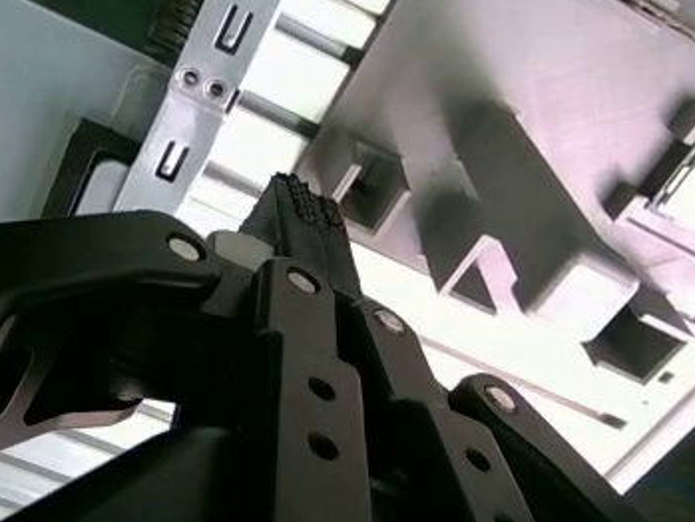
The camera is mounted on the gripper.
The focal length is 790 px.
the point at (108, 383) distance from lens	113 mm.
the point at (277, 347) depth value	101 mm.
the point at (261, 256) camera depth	139 mm.
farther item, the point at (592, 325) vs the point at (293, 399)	The point at (592, 325).
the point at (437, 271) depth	389 mm.
